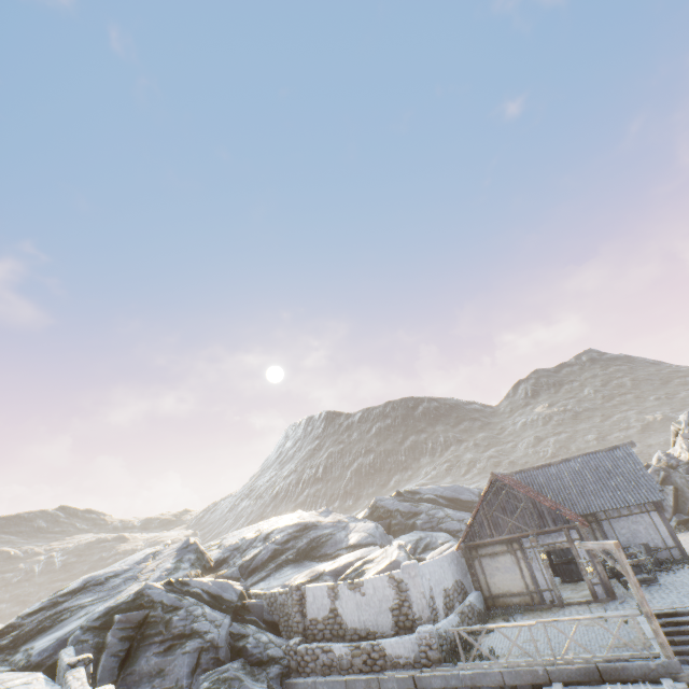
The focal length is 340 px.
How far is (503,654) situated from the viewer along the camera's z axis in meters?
12.5

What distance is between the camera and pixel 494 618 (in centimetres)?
1614

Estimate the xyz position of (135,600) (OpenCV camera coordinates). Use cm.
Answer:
(-983, 1200, 1617)

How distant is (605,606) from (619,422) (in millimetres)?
83998

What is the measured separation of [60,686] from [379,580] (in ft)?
39.1

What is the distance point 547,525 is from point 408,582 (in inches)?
295

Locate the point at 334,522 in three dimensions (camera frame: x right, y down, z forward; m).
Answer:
(-0.93, 16.19, 31.31)

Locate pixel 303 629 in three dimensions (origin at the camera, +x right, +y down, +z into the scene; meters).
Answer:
(-1.93, 13.26, 16.05)

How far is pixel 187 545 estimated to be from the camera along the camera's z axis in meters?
23.9

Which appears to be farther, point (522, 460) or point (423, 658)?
point (522, 460)

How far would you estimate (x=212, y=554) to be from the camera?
28.5 metres

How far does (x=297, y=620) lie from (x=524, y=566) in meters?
11.2

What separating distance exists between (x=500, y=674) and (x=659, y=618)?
6.75 meters

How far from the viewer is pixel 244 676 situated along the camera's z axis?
13.9 metres

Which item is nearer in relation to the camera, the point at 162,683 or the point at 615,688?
the point at 615,688

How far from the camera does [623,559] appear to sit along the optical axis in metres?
10.9

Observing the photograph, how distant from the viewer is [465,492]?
38.1 m

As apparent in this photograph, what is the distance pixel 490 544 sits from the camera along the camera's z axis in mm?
17703

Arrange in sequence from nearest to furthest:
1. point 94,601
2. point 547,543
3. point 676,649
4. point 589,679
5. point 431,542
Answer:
point 589,679, point 676,649, point 547,543, point 94,601, point 431,542

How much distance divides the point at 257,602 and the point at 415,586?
28.0 ft

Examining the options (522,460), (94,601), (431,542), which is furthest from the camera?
(522,460)

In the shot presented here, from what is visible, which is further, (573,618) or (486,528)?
(486,528)

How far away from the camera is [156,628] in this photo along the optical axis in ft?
49.5
